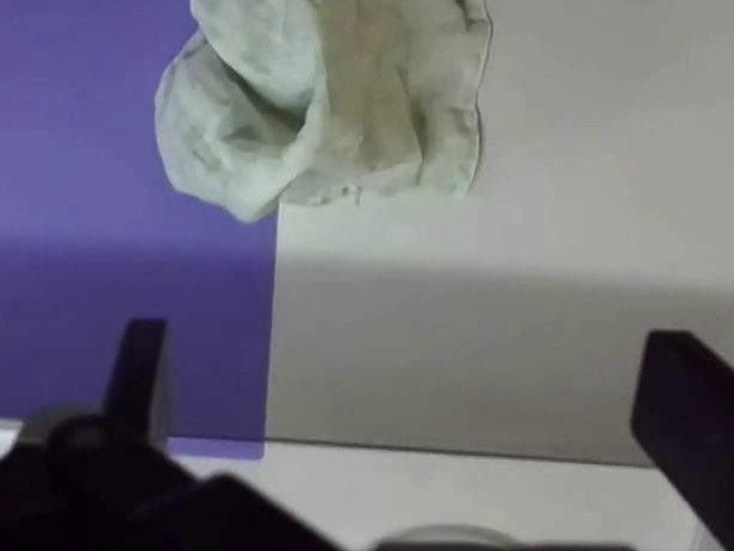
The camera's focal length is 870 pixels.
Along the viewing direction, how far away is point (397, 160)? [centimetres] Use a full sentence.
Point (397, 160) lies at roughly 42.3 centimetres from the camera.
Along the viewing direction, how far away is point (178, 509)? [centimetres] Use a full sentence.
Point (178, 509) lies at roughly 9.1 centimetres from the camera.
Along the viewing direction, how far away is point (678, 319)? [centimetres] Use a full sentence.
Point (678, 319) lies at roughly 53.4 centimetres from the camera.
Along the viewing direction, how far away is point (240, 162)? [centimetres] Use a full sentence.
Point (240, 162) lies at roughly 35.4 centimetres from the camera.
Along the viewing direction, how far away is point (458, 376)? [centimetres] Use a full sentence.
Point (458, 376) lies at roughly 53.8 centimetres from the camera.
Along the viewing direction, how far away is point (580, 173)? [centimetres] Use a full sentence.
Point (580, 173) lies at roughly 49.4 centimetres from the camera.
